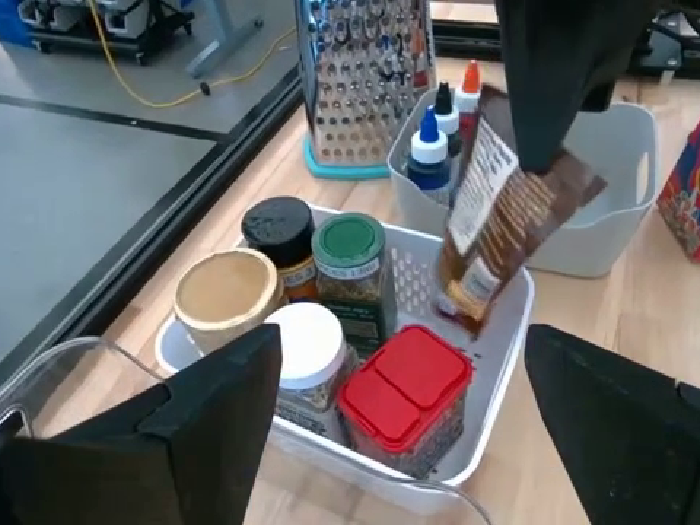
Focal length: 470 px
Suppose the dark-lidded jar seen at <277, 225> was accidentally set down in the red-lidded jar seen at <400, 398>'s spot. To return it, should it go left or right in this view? left
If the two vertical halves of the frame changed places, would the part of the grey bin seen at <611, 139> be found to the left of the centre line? yes
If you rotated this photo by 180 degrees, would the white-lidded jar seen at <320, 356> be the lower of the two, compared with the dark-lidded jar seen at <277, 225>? no
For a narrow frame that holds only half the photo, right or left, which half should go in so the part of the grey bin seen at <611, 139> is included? right
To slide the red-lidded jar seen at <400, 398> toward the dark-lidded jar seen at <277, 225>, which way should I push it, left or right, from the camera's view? left
